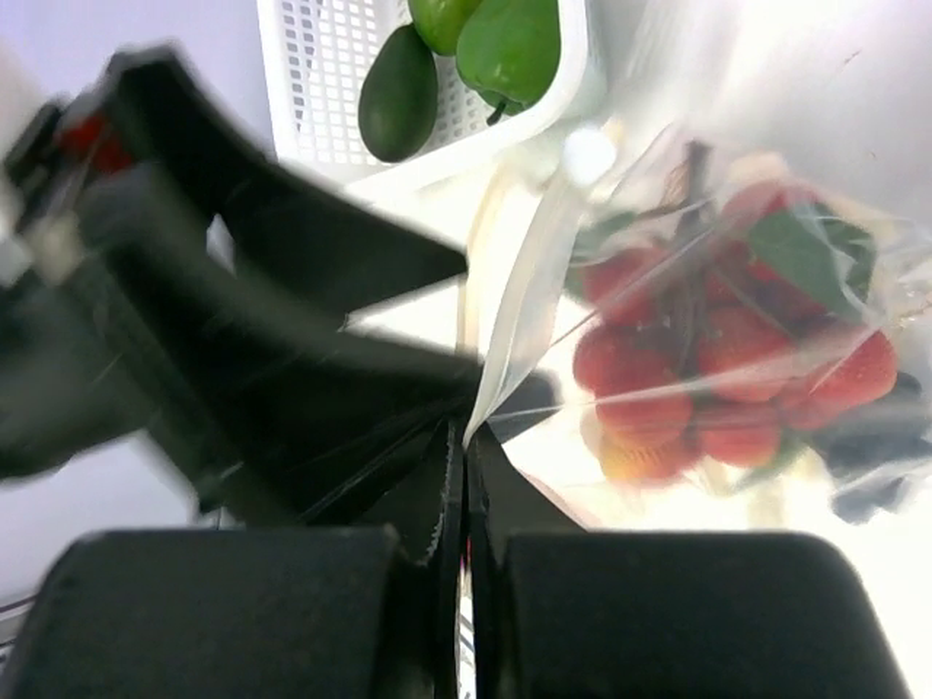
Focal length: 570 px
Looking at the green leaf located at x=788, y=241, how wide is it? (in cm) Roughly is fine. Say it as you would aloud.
six centimetres

